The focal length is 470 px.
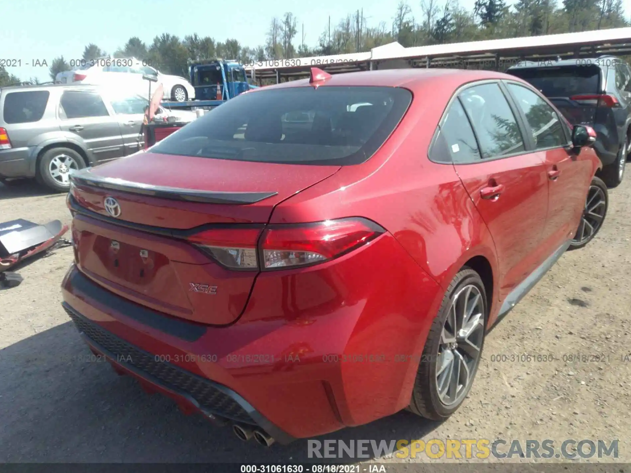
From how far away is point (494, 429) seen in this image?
92.8 inches

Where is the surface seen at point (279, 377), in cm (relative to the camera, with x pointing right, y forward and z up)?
(-13, 165, -49)

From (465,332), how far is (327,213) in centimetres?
119

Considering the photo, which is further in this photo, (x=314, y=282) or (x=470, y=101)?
(x=470, y=101)

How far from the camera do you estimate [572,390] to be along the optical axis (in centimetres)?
261

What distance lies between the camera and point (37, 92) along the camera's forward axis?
25.2 ft

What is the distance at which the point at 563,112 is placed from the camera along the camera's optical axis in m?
6.39

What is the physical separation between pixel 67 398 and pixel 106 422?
0.37 m

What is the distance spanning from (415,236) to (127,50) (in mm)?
77231

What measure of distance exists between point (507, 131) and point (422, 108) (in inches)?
34.9

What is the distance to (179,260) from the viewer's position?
175 cm

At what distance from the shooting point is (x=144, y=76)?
785cm

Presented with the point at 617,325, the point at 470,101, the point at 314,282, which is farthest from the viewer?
the point at 617,325

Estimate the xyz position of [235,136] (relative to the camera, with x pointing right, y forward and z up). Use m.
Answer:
(-0.42, 2.50, 0.53)

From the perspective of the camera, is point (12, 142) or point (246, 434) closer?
point (246, 434)

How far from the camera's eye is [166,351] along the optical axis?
1.80 meters

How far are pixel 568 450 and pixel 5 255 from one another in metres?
4.65

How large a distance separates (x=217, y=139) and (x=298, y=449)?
5.28ft

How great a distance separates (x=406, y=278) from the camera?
182cm

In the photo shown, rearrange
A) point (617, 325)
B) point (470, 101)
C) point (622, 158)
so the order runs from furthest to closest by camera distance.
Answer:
point (622, 158), point (617, 325), point (470, 101)

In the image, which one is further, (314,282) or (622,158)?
(622,158)

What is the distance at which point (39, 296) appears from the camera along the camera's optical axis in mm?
3925

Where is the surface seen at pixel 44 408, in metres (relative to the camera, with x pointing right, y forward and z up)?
(-1.48, 2.58, -0.94)
